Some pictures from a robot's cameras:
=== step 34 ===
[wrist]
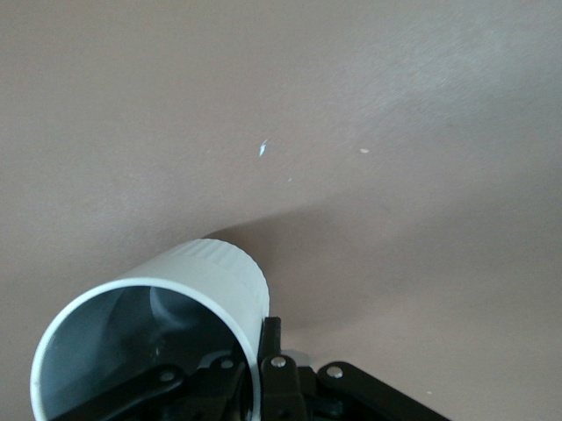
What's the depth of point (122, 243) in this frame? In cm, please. 22.1cm
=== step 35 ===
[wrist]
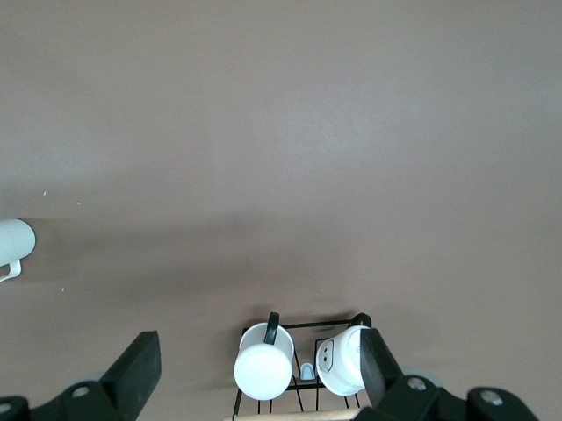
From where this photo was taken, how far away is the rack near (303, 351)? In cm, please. 66.1cm
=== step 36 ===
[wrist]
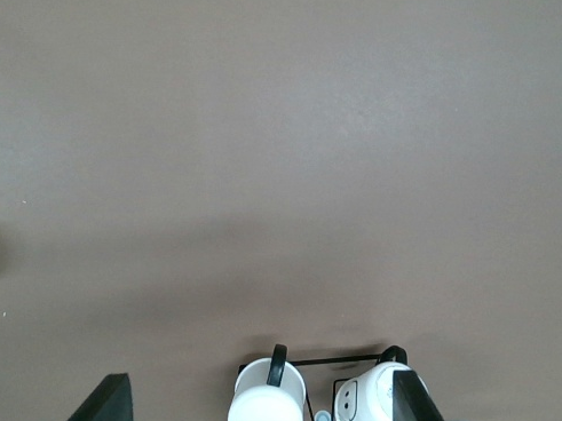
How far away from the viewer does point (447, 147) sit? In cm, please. 60.2cm
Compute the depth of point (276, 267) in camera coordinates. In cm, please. 63.2cm
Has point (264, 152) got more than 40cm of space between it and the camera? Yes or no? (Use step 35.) yes
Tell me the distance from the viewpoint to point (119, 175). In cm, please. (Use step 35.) 61.7cm
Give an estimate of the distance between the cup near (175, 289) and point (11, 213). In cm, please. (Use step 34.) 17.3cm
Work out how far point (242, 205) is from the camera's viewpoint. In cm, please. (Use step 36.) 62.2cm
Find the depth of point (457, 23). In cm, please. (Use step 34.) 19.6cm
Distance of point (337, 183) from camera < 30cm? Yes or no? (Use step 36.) no
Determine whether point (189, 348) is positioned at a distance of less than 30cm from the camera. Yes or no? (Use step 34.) yes
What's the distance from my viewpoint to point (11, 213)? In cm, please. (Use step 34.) 22.2cm
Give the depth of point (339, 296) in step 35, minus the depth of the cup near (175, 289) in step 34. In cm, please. 52.1cm
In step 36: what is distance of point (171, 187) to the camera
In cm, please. 62.3cm
